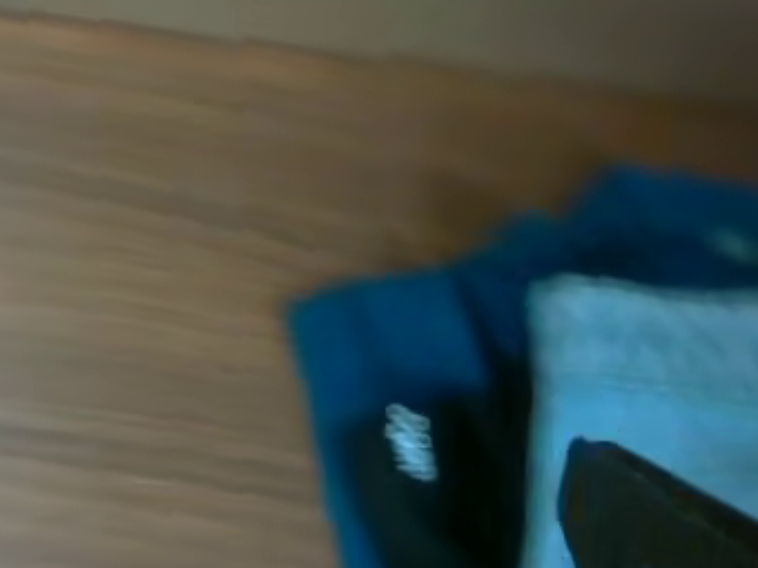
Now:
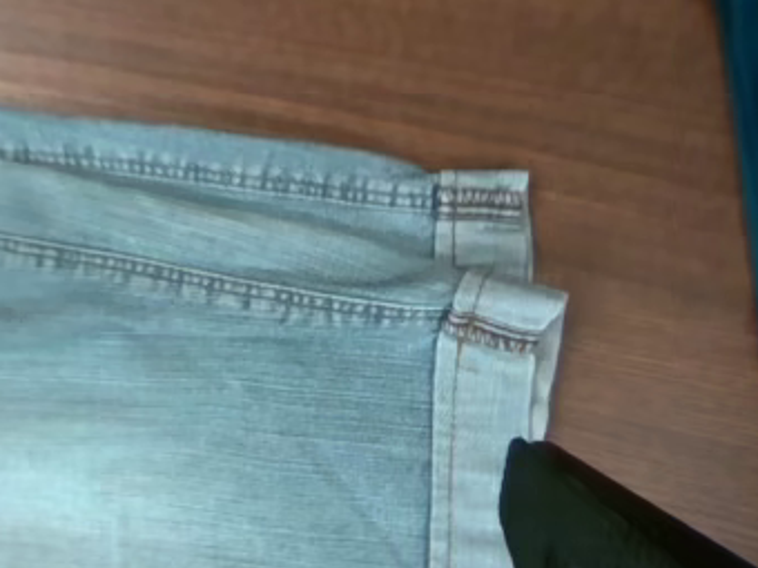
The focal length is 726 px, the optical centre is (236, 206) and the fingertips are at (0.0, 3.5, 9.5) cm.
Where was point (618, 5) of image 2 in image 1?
[222, 349]
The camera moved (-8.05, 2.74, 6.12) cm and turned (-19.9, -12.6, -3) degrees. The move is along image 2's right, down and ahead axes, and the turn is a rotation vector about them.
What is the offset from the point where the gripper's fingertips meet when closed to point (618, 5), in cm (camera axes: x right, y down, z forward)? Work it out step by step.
Match in image 1: (222, 349)
Lens distortion: small
With the camera's turn undone = (222, 349) rotated by (19.9, 12.6, 3) degrees = (384, 97)
Disparity in x = 384 - 618 = -234 px
Pixels from centre = 384 - 236 = 148 px
Depth = (focal length * move right - pixels from centre * move ahead) / disparity = (726 * (-8.05) - 148 * 6.12) / (-234) = (-5844.3 - 905.76) / (-234) = -6750.06 / (-234) = 28.8 cm
Right of the camera ~ 15.3 cm
Down from the camera ~ -8.1 cm
From the fingertips = (right, down, depth) - fingertips = (15.3, -8.1, 28.8) - (0.0, 3.5, 9.5) = (15.3, -11.6, 19.3) cm
Is that point where the fingertips would close? no
